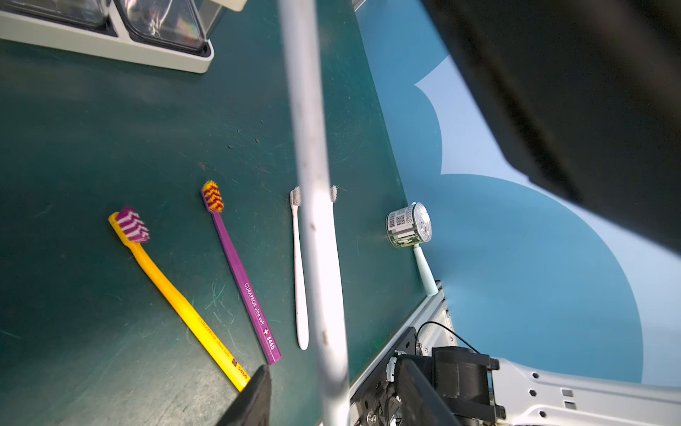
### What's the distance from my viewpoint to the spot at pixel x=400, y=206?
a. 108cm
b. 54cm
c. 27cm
b

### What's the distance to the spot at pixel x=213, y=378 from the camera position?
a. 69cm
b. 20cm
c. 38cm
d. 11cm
b

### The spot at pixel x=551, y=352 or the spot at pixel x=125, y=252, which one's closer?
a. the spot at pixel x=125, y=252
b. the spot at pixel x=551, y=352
a

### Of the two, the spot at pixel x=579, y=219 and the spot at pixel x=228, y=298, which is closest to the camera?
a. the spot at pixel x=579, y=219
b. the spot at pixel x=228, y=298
b

